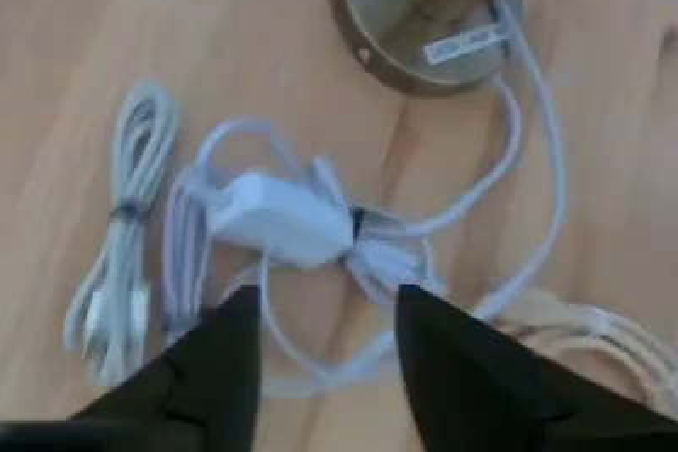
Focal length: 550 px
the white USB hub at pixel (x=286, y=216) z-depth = 7.5 inches.
